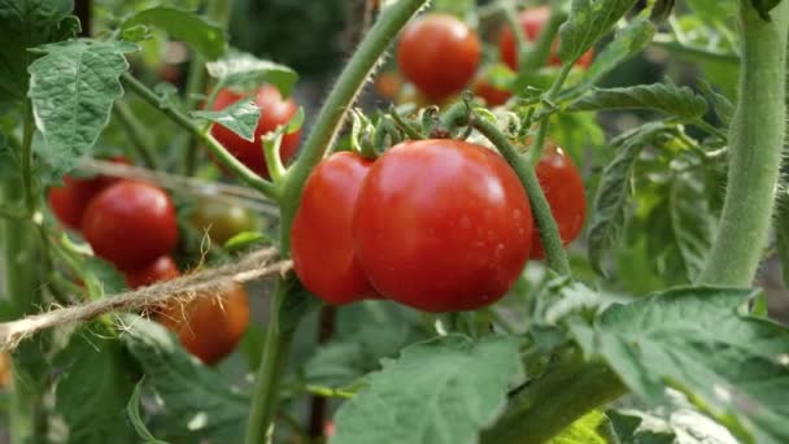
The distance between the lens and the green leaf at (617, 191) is 66 centimeters.
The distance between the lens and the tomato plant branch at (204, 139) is 65 centimeters.
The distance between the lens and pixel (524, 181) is 57 centimeters.
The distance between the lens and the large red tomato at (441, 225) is 55 centimeters.
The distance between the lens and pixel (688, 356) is 50 centimeters.
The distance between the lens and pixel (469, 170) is 55 centimeters.
